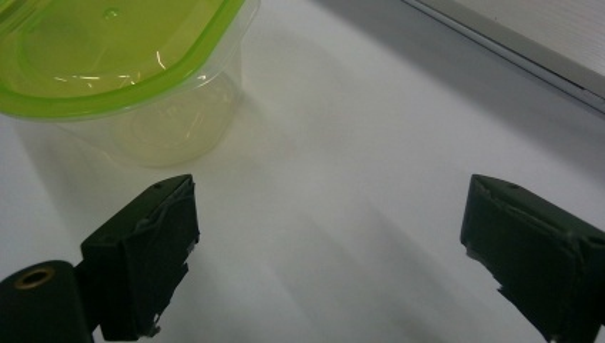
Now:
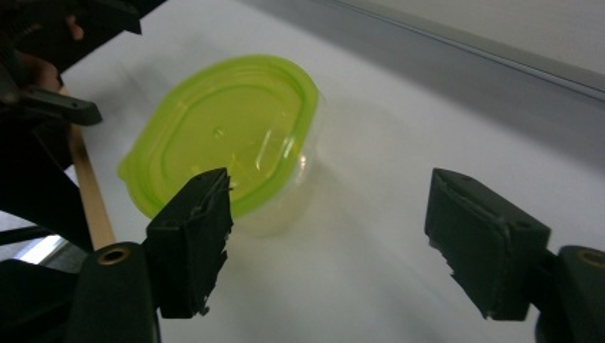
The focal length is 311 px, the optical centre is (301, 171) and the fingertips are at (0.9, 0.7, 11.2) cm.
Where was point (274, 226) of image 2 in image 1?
[177, 157]
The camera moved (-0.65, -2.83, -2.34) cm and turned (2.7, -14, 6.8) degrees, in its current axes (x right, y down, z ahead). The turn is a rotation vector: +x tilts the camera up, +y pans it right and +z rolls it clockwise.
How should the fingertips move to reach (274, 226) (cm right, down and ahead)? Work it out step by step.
Same point in image 1: (177, 157)
Lens distortion: small
With the camera's turn undone = (177, 157) rotated by (-2.7, 14, -6.8) degrees = (259, 182)
Shift in y = 182 − 226 = -44 px
Pixels from centre = 182 − 171 = 11 px
Depth = (focal length × move down − pixels from centre × move ahead) ÷ shift = (311 × (-2.83) − 11 × (-2.34)) ÷ (-44) = (-880.13 − (-25.74)) ÷ (-44) = -854.39 ÷ (-44) = 19.4 cm
Right of the camera = (x − centre x) × depth ÷ focal length = (274 − 301) × 19.4 ÷ 311 = -1.7 cm
Down from the camera = (y − centre y) × depth ÷ focal length = (226 − 171) × 19.4 ÷ 311 = 3.4 cm
From the fingertips = (right, down, depth) − fingertips = (-1.7, 3.4, 19.4) − (0.9, 0.7, 11.2) = (-2.6, 2.7, 8.2) cm
Is that point where the fingertips would close? no
